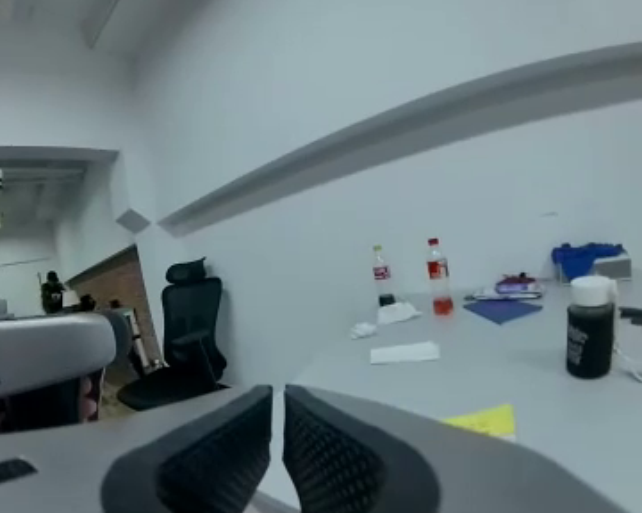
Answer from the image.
What depth would a depth sensor at the camera report for the spot at x=443, y=203 (feet)? Reply in plain English.
=> The spot at x=443, y=203 lies at roughly 3.5 feet from the camera.
Which lies at the greater depth: the spot at x=59, y=223 or the spot at x=275, y=171? Reply in plain English.
=> Seen from the camera, of the spot at x=59, y=223 and the spot at x=275, y=171 the further one is the spot at x=59, y=223.
the camera and the spot at x=473, y=232 less than 2.5 feet apart? Return a boolean.
=> False
